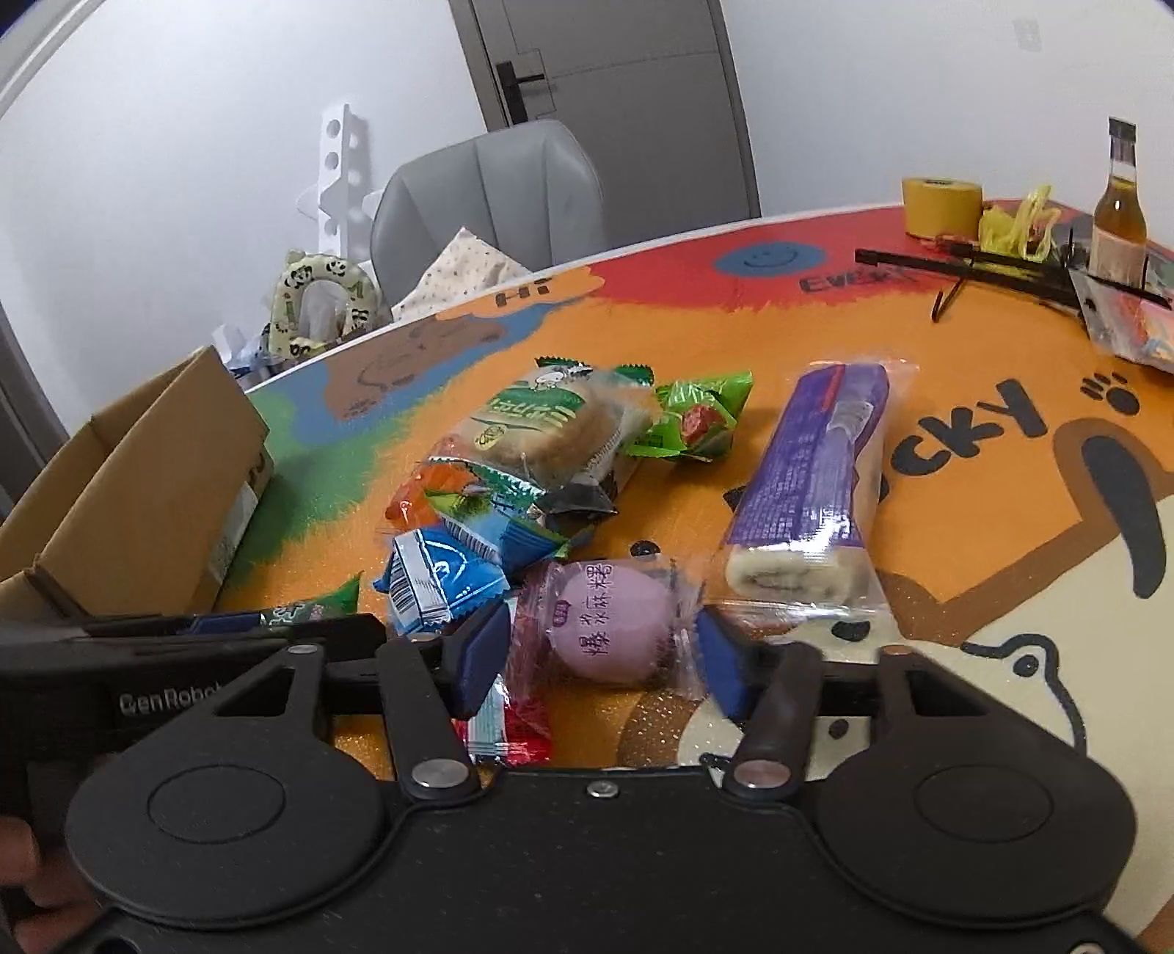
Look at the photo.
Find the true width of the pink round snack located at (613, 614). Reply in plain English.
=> Roughly 0.035m.
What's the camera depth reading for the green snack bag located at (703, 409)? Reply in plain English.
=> Approximately 0.222m.
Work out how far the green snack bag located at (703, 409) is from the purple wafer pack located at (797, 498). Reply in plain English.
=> I'd say 0.067m.
